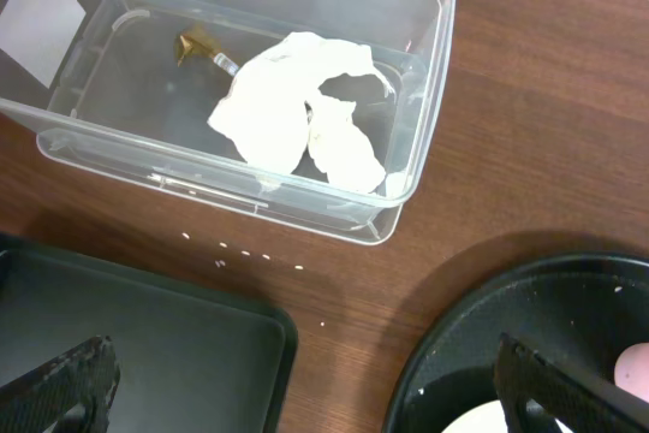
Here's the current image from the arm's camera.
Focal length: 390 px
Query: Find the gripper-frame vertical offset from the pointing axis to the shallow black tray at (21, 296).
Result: Shift 12.5 cm down.
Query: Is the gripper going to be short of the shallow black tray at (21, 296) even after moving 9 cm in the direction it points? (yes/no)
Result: yes
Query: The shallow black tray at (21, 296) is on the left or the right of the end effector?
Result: Left, judging by the image.
